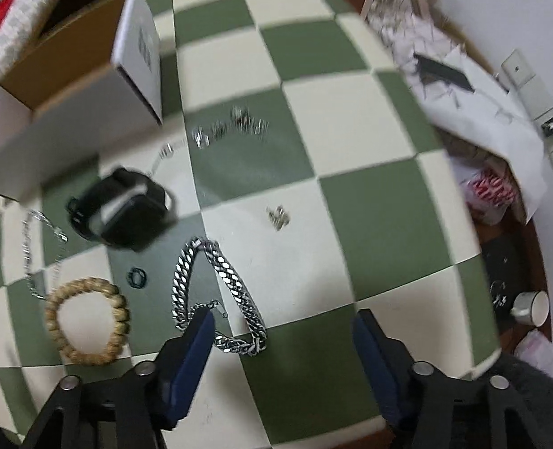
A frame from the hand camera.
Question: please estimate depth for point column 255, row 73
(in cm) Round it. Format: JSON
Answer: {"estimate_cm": 19}

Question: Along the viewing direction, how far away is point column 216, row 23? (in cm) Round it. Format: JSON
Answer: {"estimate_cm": 21}

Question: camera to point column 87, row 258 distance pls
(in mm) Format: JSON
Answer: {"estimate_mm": 167}

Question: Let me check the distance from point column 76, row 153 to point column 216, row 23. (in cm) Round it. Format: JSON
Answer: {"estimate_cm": 17}

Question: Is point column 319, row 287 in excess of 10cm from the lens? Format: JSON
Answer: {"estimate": true}

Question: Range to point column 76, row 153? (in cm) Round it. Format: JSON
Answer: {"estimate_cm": 17}

